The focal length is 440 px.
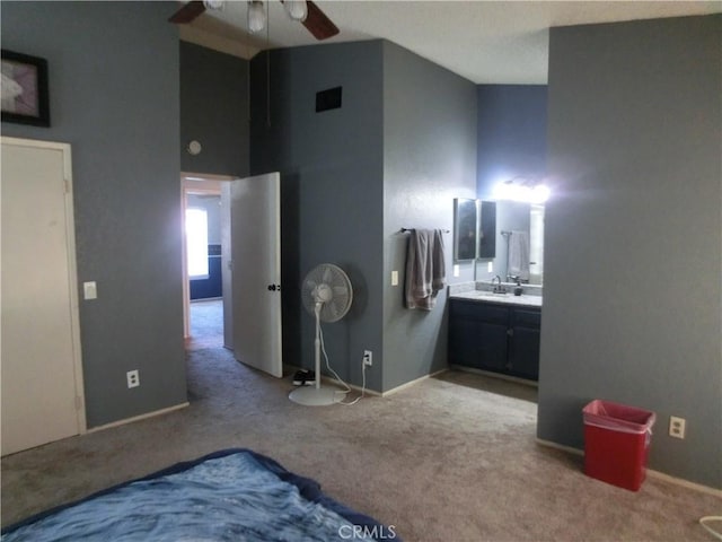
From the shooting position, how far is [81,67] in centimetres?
286

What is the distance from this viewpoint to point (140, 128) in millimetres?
3129

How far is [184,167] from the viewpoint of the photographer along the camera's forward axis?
4191mm

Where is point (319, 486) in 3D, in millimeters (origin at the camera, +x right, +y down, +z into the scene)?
(-218, 1136, 2312)

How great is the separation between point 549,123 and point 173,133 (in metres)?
2.67

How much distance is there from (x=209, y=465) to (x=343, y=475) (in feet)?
2.42

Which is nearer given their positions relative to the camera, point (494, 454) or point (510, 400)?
point (494, 454)

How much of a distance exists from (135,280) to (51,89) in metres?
1.31

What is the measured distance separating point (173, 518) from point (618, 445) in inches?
87.9

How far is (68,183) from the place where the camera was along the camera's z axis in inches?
111

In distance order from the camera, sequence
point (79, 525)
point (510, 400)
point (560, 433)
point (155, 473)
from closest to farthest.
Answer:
point (79, 525) → point (155, 473) → point (560, 433) → point (510, 400)

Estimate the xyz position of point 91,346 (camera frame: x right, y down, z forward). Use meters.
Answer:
(-1.83, 0.51, 2.98)

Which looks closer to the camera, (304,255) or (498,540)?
(498,540)

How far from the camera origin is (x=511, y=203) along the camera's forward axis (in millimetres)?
4625

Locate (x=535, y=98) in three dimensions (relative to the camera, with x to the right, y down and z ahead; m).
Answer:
(1.70, -1.67, 4.26)

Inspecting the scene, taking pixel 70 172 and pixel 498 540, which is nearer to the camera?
pixel 498 540

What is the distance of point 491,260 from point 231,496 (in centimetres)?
363

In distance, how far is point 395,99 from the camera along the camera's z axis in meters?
3.58

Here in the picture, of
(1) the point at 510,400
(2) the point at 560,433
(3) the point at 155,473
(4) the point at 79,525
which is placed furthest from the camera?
(1) the point at 510,400

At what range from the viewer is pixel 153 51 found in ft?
10.4

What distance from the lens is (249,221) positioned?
4211 mm

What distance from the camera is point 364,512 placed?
2.16 meters

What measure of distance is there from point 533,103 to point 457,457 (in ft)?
11.1
